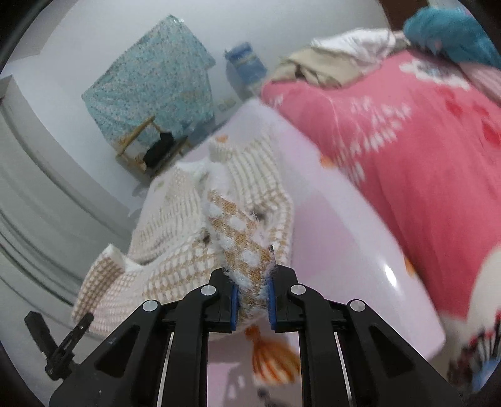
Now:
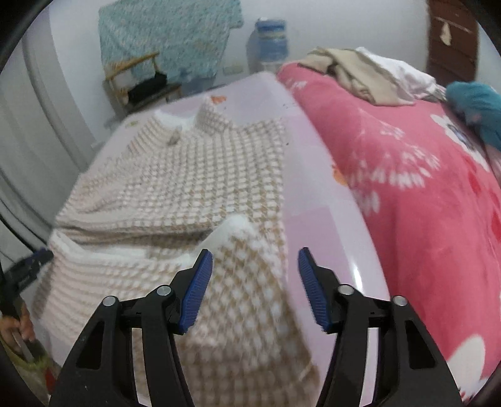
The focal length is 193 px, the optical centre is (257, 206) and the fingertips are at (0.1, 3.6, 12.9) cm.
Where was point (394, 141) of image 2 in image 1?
[363, 112]
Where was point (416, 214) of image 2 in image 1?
[395, 165]
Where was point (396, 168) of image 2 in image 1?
[368, 135]
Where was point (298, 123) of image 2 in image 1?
[286, 134]
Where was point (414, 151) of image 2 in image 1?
[383, 111]
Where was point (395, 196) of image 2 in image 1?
[372, 159]
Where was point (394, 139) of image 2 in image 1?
[363, 110]
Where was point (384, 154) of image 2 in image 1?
[356, 127]
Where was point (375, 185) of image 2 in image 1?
[356, 157]
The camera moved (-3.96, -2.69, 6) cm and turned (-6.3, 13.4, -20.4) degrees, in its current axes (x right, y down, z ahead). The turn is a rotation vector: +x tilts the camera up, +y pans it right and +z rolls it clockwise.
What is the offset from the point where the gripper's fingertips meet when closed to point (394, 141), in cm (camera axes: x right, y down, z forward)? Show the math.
In image 1: (363, 112)
Lens distortion: too large to triangulate
Depth by eye ≈ 21.9 cm
Right of the camera ≈ 20.2 cm
Down from the camera ≈ -9.6 cm
From the fingertips = (right, down, depth) - fingertips = (20.2, -9.6, 21.9) - (0.1, 3.6, 12.9) = (20.1, -13.2, 9.0) cm
Between the fingers? no
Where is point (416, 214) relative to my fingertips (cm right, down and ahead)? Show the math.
In image 1: (395, 165)
Lens distortion: too large to triangulate
Depth by eye ≈ 15.2 cm
Right of the camera ≈ 16.9 cm
Down from the camera ≈ 0.8 cm
From the fingertips = (right, down, depth) - fingertips = (16.9, 0.8, 15.2) - (0.1, 3.6, 12.9) = (16.8, -2.8, 2.3) cm
Between the fingers? no
